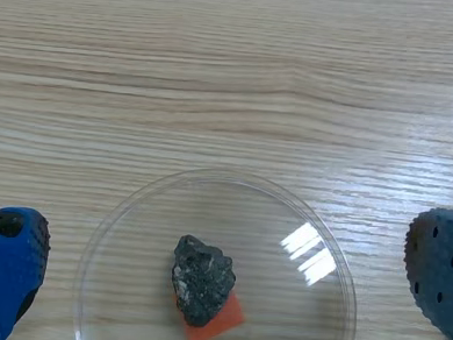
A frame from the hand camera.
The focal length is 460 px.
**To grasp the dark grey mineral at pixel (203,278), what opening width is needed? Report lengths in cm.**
Approx. 2 cm.

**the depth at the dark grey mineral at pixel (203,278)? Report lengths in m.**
Approx. 0.15 m.

